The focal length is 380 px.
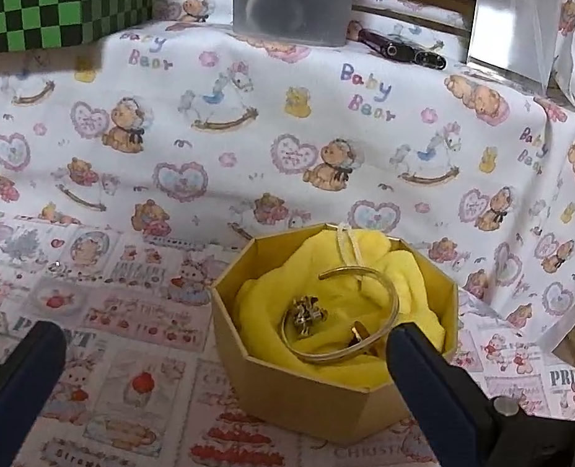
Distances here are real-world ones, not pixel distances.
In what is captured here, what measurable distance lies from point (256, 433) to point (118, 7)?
0.857ft

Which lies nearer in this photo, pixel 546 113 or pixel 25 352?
pixel 25 352

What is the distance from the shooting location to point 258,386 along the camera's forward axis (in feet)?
0.49

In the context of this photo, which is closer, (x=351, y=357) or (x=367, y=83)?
(x=351, y=357)

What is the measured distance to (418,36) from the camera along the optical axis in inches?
10.91

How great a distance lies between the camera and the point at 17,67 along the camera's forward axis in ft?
0.61

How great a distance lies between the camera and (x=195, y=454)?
14.1cm

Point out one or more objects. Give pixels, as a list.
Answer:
- gold bangle (345, 314)
- octagonal box (329, 379)

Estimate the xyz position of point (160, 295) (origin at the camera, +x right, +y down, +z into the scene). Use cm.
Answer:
(-7.6, 3.8, 21.8)

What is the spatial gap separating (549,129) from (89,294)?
318mm

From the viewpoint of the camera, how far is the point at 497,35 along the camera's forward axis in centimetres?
23.0

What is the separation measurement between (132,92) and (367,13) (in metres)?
0.21

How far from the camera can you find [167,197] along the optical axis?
0.25 m

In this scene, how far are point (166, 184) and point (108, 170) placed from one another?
0.04 meters

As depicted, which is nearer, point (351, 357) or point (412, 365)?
point (412, 365)

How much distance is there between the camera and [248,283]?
0.20 m

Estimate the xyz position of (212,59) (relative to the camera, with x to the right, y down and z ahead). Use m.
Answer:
(-0.040, -0.098, 0.196)

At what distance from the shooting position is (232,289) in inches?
7.62
